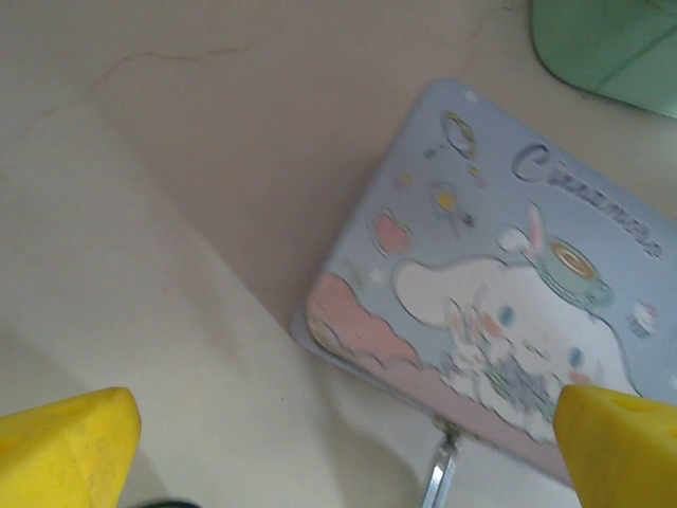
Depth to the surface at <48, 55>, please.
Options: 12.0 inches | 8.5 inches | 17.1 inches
8.5 inches
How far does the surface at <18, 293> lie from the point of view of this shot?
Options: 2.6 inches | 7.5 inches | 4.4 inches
7.5 inches
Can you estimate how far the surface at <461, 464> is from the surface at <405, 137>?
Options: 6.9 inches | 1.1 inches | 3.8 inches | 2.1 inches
6.9 inches
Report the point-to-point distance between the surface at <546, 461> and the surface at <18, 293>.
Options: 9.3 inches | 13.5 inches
9.3 inches
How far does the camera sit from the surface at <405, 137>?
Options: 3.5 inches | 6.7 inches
6.7 inches
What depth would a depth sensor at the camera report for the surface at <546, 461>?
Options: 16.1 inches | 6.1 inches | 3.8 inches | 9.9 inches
6.1 inches
